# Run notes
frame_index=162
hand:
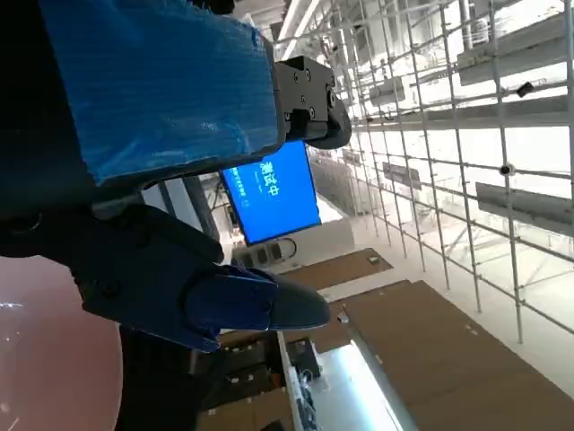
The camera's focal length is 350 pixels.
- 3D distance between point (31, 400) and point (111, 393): 51 mm.
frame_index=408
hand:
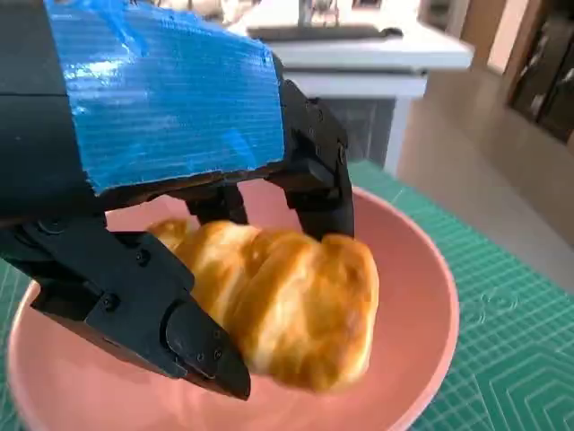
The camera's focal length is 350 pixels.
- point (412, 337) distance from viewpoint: 178 mm.
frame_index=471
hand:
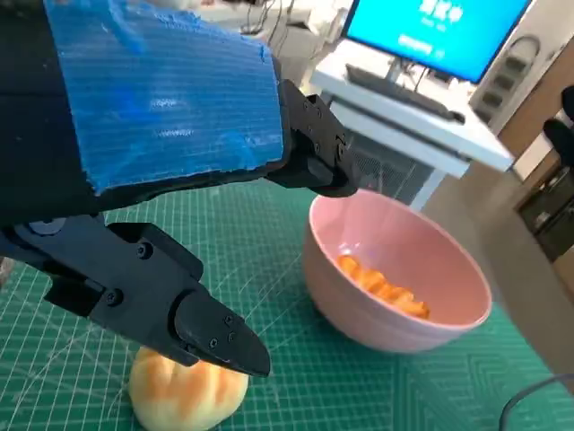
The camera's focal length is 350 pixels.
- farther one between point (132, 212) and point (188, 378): Point (132, 212).
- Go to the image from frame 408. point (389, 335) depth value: 194 mm.
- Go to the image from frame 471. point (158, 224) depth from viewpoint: 380 mm.
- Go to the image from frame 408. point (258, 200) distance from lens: 278 mm.
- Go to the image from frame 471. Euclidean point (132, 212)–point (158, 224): 31 mm.
